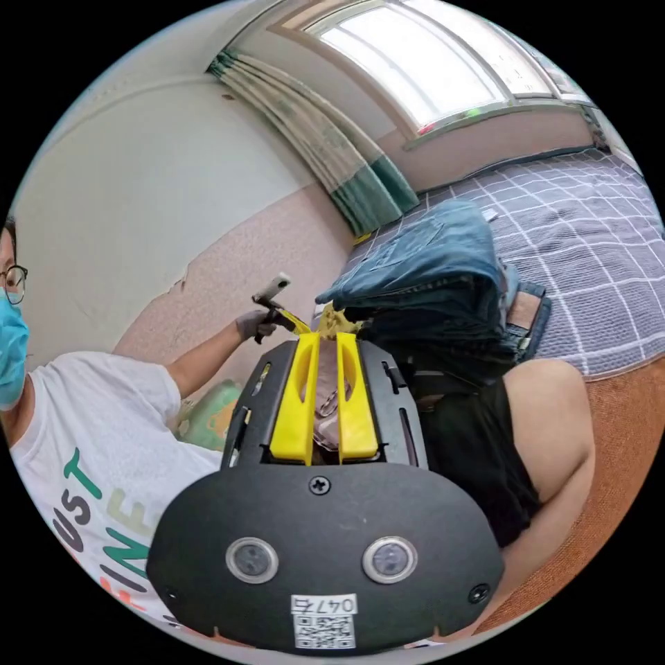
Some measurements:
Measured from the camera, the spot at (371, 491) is 1.7 in away.
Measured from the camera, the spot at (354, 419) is 2.8 in away.
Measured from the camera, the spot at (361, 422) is 2.7 in away.
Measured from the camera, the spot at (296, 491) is 1.7 in away.
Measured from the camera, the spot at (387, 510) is 1.5 in away.
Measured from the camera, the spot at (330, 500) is 1.6 in away.
